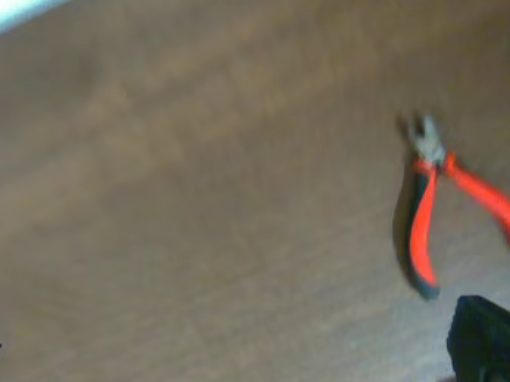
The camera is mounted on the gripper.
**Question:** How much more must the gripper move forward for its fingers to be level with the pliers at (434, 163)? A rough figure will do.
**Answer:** 20 centimetres

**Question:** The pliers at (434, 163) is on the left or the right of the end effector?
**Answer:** right

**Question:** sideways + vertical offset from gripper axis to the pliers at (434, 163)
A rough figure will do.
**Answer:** right by 14 centimetres and down by 7 centimetres

